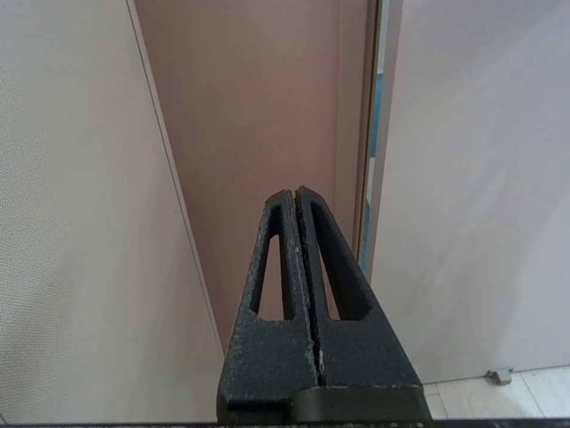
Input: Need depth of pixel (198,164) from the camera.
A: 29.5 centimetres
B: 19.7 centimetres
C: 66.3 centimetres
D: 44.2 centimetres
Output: C
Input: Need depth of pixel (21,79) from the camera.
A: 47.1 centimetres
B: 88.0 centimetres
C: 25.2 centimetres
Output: C
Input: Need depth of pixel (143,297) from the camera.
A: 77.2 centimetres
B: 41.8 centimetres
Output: B
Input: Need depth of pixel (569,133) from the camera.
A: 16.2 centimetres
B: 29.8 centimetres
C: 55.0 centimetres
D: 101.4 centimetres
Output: C
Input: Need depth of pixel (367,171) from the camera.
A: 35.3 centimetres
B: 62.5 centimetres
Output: B
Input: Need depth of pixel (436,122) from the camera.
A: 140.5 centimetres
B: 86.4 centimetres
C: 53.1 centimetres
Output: C
